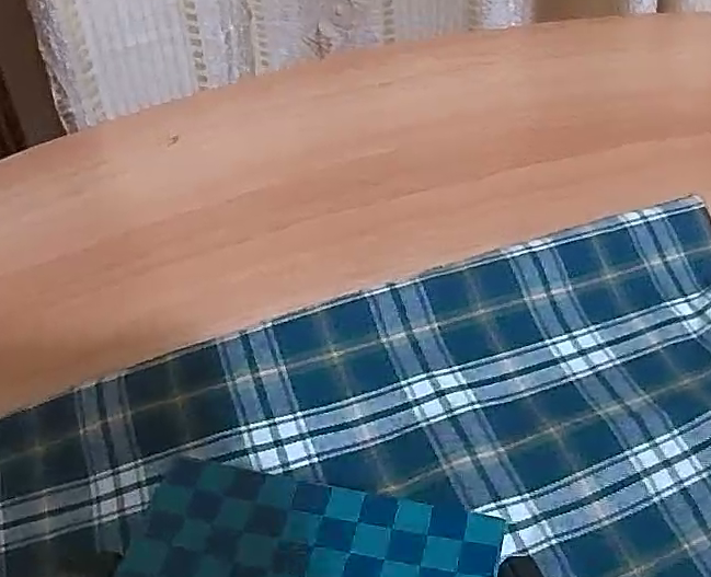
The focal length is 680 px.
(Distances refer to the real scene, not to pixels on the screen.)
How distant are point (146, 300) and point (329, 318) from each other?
61mm

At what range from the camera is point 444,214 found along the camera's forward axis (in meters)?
0.211

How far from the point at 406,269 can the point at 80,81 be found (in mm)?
267

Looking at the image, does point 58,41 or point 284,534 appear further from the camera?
point 58,41

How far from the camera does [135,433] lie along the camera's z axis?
0.497 feet

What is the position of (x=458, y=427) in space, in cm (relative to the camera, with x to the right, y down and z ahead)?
(2.3, 3.1, 14.8)

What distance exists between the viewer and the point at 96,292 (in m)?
0.199

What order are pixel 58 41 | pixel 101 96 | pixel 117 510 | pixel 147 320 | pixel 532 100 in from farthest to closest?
pixel 101 96 → pixel 58 41 → pixel 532 100 → pixel 147 320 → pixel 117 510

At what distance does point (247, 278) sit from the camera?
0.643ft

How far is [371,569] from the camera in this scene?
0.095 m

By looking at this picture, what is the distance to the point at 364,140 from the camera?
9.83 inches

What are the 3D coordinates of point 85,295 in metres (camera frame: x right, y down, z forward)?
(-0.084, 0.000, 0.199)

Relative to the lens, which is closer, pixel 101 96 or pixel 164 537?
pixel 164 537

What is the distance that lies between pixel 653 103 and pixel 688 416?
0.554 ft

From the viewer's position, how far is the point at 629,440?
5.52 inches

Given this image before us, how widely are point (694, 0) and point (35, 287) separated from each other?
57.7 centimetres

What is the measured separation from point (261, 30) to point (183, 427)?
44.8cm

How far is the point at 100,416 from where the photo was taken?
6.12 inches

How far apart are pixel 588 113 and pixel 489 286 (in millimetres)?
126

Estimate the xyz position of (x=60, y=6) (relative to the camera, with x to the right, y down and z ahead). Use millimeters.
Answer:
(-160, -165, 330)

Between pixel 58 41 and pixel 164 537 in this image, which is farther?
pixel 58 41

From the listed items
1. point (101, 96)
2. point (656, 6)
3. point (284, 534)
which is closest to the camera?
point (284, 534)

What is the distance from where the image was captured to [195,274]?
20.0 cm
